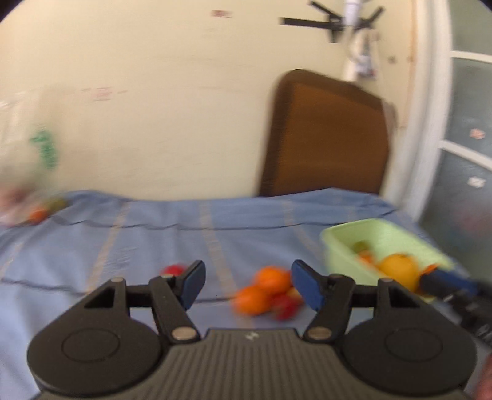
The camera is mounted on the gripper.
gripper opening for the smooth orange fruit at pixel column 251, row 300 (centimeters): 3.8
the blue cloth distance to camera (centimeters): 28.9
